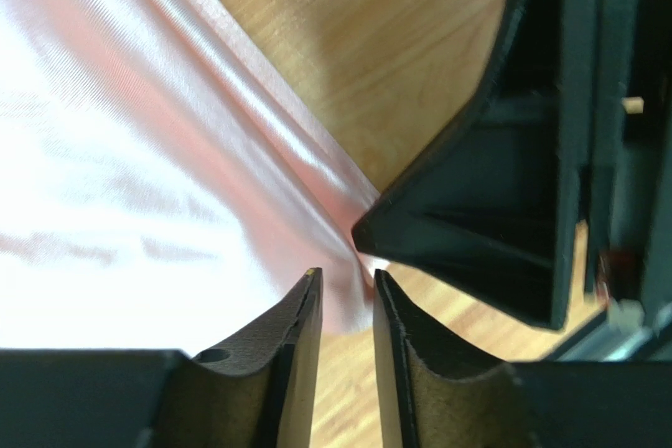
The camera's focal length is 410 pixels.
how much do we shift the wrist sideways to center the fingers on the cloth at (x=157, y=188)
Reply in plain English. Centering the tool tip on the cloth at (x=157, y=188) calls for a sideways translation of 74mm left.
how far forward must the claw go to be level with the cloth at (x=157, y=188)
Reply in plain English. Measured along the approach axis, the fingertips are short of the cloth at (x=157, y=188) by 30mm.
